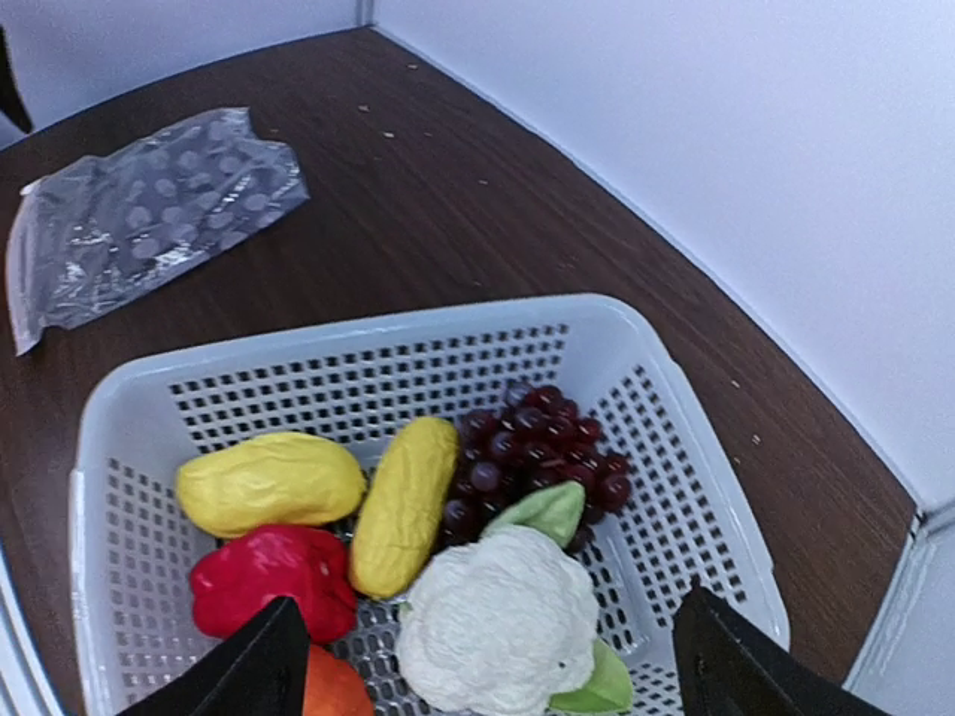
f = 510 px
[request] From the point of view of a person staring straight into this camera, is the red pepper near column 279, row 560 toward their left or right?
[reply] right
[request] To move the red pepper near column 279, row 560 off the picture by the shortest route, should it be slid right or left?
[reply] left
